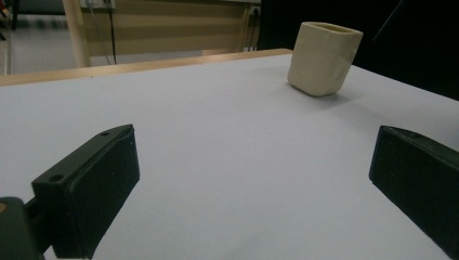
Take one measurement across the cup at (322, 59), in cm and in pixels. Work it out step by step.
Physical size: about 9.8 cm
Edge pixels: (294, 52), (350, 67)
Size in pixels = sqrt((350 - 294)^2 + (67 - 52)^2) = 58 px
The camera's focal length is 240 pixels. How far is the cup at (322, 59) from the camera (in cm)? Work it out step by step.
Distance = focal length * physical size / size in pixels = 240 * 9.8 / 58 = 40.6 cm
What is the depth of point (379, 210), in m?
0.21
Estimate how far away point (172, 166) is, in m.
0.23
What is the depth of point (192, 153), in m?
0.25
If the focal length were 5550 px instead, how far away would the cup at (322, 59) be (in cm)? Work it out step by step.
Distance = focal length * physical size / size in pixels = 5550 * 9.8 / 58 = 937.8 cm
